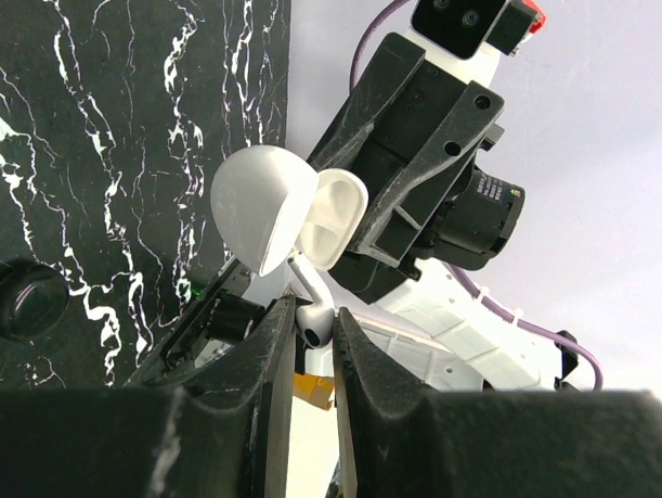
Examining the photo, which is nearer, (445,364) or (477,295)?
(477,295)

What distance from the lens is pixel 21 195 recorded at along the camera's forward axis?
24.5cm

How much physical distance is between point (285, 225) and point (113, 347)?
312mm

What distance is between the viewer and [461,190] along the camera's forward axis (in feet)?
0.982

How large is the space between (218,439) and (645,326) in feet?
2.498

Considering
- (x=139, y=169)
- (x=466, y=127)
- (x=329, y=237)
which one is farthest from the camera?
(x=139, y=169)

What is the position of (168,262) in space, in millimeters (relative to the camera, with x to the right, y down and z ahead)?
(-163, 13, 421)

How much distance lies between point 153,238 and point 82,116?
0.450 feet

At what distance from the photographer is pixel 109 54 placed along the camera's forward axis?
0.909ft

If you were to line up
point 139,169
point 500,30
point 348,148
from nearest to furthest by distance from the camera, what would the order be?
point 348,148 < point 500,30 < point 139,169

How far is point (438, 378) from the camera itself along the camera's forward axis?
471mm

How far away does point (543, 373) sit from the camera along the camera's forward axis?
1.286ft

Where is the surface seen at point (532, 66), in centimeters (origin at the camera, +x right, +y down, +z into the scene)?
(23.8, -21.5, 50.4)

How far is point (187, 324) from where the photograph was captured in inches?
19.32

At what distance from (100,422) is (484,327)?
38.5 cm

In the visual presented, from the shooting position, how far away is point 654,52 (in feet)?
1.494

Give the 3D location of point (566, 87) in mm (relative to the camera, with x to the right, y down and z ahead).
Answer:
(276, -189, 501)

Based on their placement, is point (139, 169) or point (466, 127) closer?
point (466, 127)

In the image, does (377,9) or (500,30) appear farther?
(377,9)

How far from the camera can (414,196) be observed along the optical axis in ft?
0.725

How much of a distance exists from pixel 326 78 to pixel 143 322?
1.276ft

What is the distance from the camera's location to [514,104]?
1.748 ft

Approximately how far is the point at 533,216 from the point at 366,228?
1.710 ft
